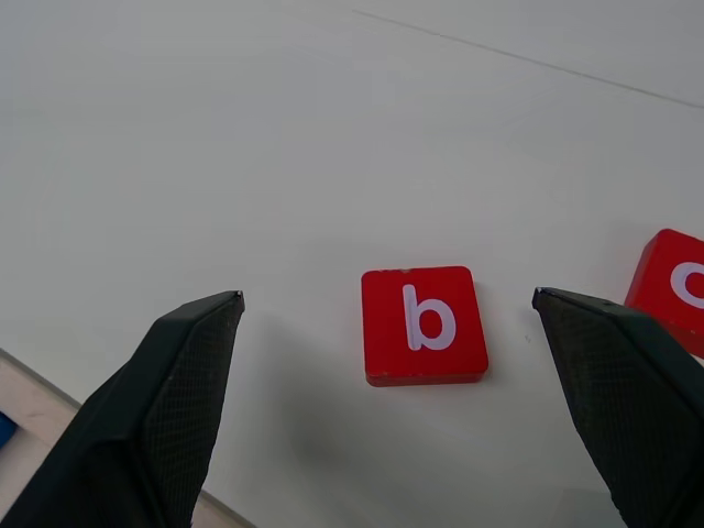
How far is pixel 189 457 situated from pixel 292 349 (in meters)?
0.050

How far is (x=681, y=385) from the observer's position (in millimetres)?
60

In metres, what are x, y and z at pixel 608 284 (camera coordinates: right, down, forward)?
(0.075, 0.005, 0.124)

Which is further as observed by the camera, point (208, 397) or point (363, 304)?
point (363, 304)

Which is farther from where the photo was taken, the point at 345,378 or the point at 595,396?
the point at 345,378

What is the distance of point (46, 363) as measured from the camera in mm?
124

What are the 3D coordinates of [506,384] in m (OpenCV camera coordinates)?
(0.041, 0.030, 0.110)

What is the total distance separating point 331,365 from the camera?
115 millimetres

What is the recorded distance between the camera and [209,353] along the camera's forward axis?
7.9cm

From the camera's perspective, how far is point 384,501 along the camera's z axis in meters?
0.097

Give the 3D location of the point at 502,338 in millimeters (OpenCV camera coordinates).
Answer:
(42, 20, 117)

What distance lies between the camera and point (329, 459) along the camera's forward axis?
0.102 meters

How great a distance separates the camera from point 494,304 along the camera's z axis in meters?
0.122

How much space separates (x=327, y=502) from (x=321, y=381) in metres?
0.028

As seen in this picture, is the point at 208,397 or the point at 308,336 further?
the point at 308,336

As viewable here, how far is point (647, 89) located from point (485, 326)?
133mm

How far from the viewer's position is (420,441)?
104 mm

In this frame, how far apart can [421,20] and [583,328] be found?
7.23 inches

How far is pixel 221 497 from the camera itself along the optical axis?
9.7 centimetres
